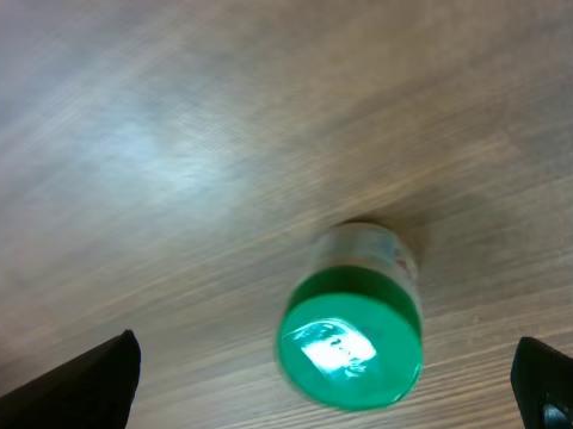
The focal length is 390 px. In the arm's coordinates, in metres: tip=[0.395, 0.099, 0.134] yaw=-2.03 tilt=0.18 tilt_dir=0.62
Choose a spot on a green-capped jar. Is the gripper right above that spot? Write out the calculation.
Green-capped jar: at (349, 335)
Going straight down, the gripper lands at: (339, 298)
Gap right in the picture ~ 0.004 m
Gap up in the picture ~ -0.012 m
Picture right, in the arm's axes = (cos(yaw), sin(yaw)) = (cos(-2.03), sin(-2.03)) = (-0.443, -0.896)
Picture up, in the arm's axes = (-sin(yaw), cos(yaw)) = (0.896, -0.443)
Move = gap right * picture right + gap up * picture up = 0.004 * (-0.443, -0.896) + (-0.012) * (0.896, -0.443) = (-0.013, 0.002) m
Goal = tip + move = (0.395, 0.099) + (-0.013, 0.002) = (0.382, 0.101) m
Length of the move = sqrt((-0.013)**2 + 0.002**2) = 0.013 m
Lined up (within 0.02 m)? 0.013 < 0.02, so yes
